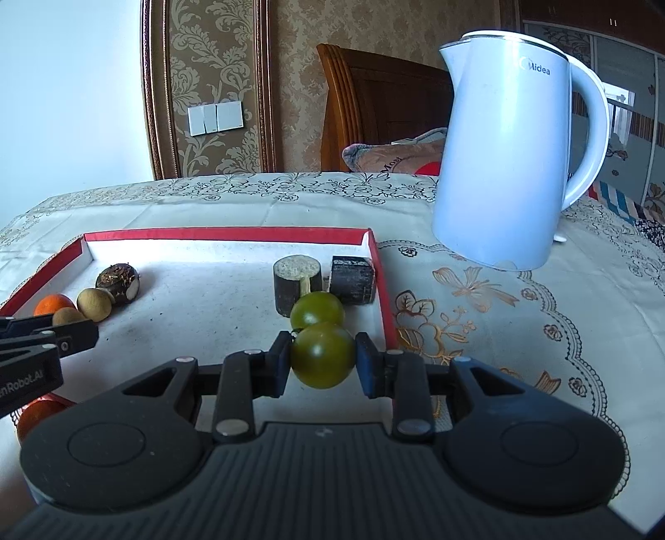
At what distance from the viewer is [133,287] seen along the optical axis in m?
0.23

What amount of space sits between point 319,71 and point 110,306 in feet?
3.70

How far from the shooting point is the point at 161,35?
23.47 inches

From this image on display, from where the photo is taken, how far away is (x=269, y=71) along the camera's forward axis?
2.836 feet

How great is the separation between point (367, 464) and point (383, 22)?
156.3cm

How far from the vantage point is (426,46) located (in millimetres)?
1310

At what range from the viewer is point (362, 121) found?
1.07m

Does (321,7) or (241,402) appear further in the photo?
(321,7)

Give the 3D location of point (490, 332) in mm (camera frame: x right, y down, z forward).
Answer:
(120, 50, 195)

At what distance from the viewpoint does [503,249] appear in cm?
26.4

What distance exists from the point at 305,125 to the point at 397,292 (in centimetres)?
101.2

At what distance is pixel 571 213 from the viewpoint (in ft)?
1.32

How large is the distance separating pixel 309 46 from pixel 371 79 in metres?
0.28

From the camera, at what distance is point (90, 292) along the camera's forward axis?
0.20 metres

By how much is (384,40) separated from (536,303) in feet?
4.61

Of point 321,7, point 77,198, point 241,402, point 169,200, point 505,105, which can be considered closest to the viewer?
point 241,402

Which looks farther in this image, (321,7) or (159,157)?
(321,7)

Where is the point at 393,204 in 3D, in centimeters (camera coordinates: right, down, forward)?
(9.5, -7.8, 40.4)

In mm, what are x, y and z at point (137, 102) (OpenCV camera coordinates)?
(-520, -450, 671)

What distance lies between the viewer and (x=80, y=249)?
0.871ft

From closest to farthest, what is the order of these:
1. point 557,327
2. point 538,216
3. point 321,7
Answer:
1. point 557,327
2. point 538,216
3. point 321,7

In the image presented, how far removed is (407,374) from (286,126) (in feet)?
3.62
